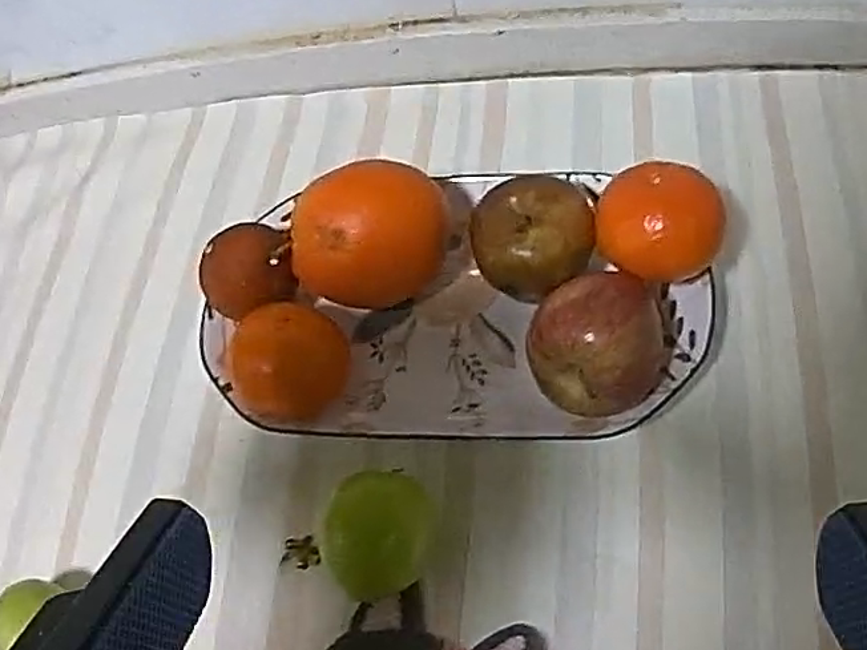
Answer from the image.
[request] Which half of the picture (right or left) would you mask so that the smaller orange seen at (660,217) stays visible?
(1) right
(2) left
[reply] 2
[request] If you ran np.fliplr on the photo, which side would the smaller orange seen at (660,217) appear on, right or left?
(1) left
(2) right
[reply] 1
